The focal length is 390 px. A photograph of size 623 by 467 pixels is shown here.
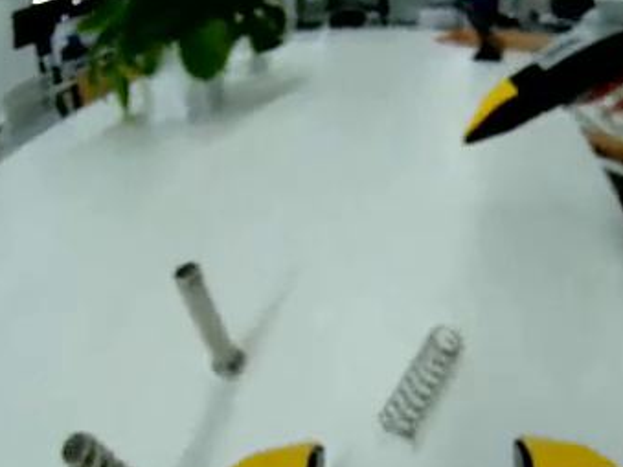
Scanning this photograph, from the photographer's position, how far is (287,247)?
0.819 feet

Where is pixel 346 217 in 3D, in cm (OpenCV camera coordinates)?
(2.4, -1.1, 26.9)

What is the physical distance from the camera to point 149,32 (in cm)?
44.3

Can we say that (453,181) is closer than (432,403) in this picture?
No

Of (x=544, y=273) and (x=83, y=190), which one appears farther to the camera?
(x=83, y=190)

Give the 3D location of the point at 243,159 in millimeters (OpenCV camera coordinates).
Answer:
(-70, -74, 386)

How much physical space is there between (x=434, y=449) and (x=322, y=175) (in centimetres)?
24.4

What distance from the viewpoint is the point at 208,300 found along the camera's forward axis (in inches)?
6.08

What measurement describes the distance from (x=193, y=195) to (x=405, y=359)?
0.243 meters

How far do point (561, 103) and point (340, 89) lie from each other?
0.426 meters

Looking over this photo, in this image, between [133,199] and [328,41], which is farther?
[328,41]

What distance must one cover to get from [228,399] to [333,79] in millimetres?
603

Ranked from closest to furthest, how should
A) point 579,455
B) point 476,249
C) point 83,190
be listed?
point 579,455 → point 476,249 → point 83,190

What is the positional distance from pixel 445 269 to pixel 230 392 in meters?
0.133

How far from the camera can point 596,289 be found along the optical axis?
0.571 feet

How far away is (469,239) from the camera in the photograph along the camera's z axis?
0.754 feet

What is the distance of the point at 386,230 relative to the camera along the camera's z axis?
0.250m

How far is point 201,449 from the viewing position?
0.468 ft

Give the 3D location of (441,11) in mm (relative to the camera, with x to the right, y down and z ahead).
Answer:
(1452, -2832, 4152)

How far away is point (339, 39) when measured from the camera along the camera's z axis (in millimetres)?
1229

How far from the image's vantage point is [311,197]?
0.299 m

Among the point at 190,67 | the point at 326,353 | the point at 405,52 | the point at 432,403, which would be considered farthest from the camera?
the point at 405,52

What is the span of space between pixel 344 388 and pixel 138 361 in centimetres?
11.3
